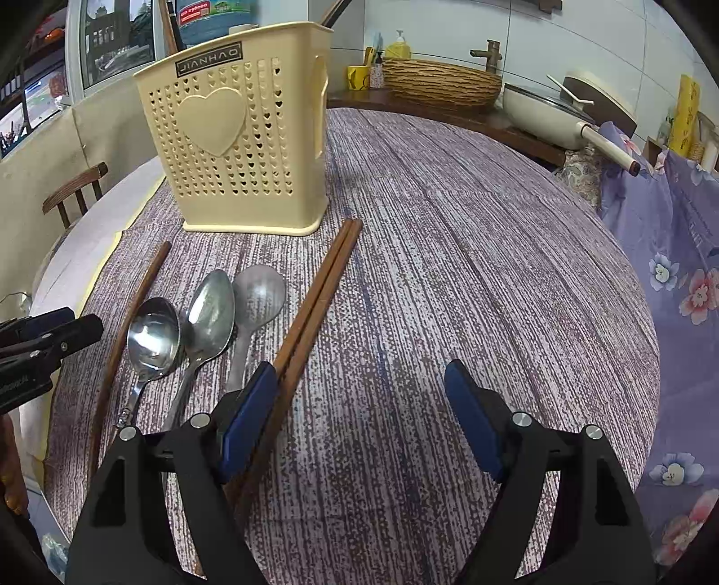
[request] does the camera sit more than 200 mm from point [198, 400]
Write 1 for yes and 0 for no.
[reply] 0
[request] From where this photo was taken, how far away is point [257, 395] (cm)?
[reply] It's 9 cm away.
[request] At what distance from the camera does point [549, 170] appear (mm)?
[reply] 548 mm from the camera.
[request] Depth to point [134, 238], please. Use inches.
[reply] The camera is 8 in from point [134, 238].
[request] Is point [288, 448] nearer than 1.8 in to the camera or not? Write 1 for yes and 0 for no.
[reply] 0
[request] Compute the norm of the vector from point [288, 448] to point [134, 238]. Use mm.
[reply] They're about 255 mm apart.
